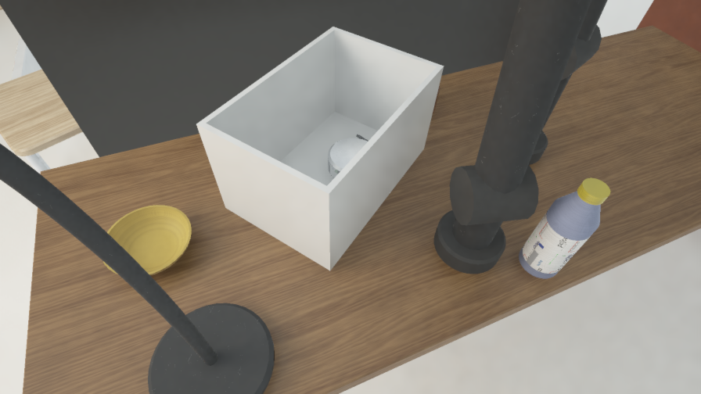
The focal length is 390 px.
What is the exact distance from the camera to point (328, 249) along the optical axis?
0.514m

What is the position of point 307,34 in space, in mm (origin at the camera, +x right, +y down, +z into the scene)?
(-112, -421, 1018)

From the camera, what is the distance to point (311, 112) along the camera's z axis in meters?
0.702

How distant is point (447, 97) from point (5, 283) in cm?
164.8

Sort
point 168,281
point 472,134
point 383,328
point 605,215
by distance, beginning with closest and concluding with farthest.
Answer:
point 383,328, point 168,281, point 605,215, point 472,134

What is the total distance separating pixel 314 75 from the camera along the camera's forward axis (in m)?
0.654

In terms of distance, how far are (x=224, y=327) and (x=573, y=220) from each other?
0.438 m

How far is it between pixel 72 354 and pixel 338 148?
453mm

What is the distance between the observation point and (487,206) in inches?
17.98

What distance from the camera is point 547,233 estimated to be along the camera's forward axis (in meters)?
0.503

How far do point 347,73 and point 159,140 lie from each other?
0.642m

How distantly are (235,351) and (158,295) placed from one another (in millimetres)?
174

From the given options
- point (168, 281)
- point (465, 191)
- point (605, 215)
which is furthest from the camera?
point (605, 215)

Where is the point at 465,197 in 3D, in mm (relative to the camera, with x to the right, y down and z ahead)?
(138, 0, 476)

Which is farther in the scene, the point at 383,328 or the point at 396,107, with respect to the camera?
the point at 396,107

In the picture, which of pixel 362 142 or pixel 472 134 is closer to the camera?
pixel 362 142

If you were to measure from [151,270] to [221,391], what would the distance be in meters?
0.202

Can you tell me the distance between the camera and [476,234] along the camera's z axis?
51.7 centimetres

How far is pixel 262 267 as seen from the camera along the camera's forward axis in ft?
1.824

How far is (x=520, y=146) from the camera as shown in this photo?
412 mm

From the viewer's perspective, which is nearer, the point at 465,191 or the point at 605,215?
the point at 465,191

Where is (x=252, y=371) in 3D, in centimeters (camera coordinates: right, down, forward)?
(-11.2, 20.0, 45.1)

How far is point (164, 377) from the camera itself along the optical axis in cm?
44.5
